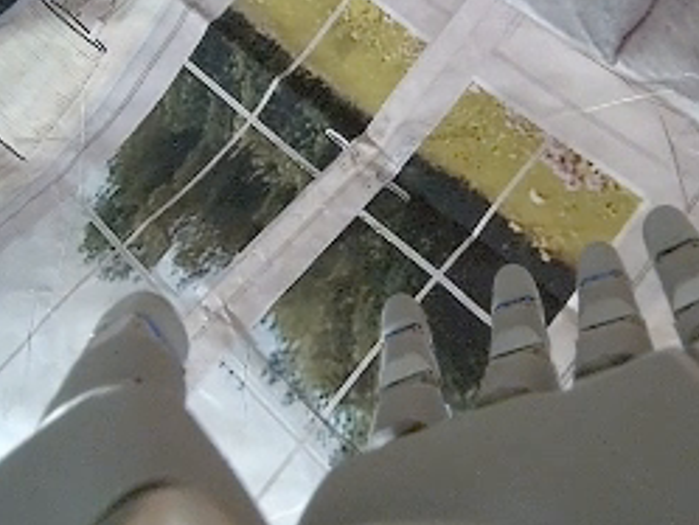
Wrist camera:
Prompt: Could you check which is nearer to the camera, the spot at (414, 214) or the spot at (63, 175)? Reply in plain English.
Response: The nearer one is the spot at (414, 214).

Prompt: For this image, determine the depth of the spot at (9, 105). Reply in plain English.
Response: About 56.1 centimetres.

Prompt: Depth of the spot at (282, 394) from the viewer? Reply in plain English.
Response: It's roughly 40.5 centimetres from the lens.

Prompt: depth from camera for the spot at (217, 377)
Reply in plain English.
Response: Its depth is about 41.7 centimetres.

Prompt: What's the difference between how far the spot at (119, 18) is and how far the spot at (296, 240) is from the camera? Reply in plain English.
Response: 9.3 centimetres behind.

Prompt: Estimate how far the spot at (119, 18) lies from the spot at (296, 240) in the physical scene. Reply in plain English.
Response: 24.8 centimetres

